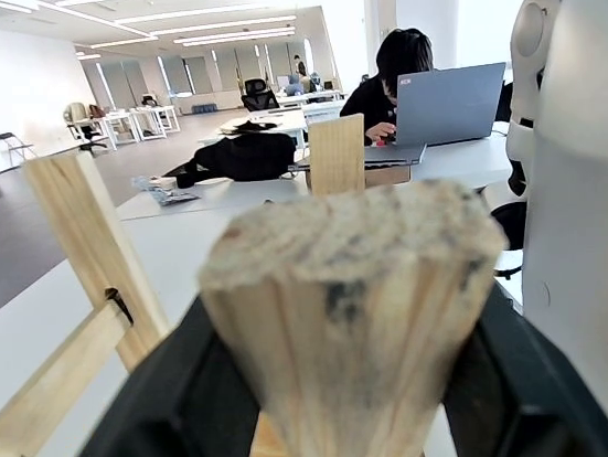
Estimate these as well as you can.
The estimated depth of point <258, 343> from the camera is 0.062 m.
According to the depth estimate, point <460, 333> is 0.058 m from the camera.
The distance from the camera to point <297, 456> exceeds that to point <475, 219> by 0.026 m.
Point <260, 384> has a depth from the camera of 0.068 m.
